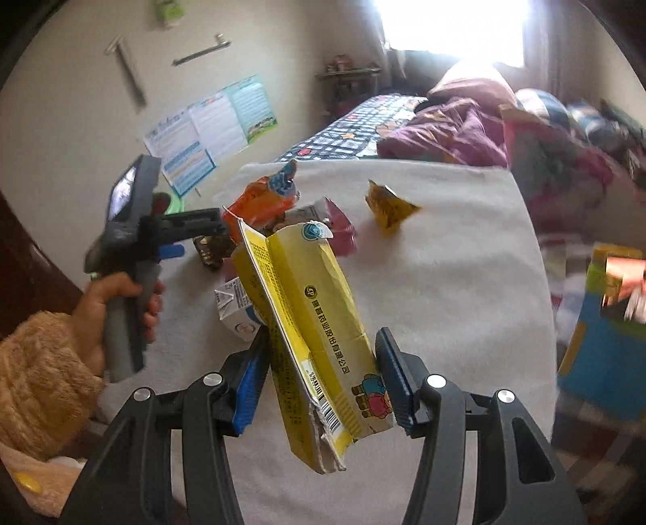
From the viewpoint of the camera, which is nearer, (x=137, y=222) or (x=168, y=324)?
(x=137, y=222)

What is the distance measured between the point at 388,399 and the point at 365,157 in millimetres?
1136

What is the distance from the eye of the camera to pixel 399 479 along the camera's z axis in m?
0.130

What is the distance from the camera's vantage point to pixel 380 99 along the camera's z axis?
170.7cm

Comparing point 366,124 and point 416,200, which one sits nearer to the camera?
point 416,200

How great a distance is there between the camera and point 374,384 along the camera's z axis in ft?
0.324

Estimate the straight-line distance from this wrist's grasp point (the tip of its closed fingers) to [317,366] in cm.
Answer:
2.8

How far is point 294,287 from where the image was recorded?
0.110 metres

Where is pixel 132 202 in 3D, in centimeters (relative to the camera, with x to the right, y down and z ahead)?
(-16.5, -6.1, 15.9)

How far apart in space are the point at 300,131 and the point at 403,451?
269.9 cm

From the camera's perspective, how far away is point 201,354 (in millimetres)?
233

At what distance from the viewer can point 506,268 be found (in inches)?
8.45

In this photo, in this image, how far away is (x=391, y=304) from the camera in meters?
0.226

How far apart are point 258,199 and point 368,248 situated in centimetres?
16.5

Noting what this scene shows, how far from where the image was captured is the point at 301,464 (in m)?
0.152

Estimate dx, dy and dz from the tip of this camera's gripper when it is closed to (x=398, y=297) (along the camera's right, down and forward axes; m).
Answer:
(0.070, -0.013, 0.099)

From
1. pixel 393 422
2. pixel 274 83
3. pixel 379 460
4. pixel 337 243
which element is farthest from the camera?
pixel 274 83

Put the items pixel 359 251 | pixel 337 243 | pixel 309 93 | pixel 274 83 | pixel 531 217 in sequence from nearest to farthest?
pixel 337 243, pixel 359 251, pixel 531 217, pixel 274 83, pixel 309 93

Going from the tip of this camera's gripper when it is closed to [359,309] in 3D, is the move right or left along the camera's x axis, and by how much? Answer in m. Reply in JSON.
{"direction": "right", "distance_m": 0.033}

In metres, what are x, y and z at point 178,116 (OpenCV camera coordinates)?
(-1.008, -1.086, 1.242)

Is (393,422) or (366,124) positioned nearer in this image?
(393,422)

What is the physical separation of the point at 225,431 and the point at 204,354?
199mm

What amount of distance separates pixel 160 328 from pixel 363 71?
2.822 metres

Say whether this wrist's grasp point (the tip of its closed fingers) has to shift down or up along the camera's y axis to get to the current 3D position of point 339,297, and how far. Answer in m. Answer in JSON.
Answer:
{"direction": "up", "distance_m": 0.026}

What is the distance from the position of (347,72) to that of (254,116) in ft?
3.935

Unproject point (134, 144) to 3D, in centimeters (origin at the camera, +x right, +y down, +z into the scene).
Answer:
(-120.9, -82.0, 106.8)

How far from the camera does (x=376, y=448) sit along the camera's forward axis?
0.492 ft
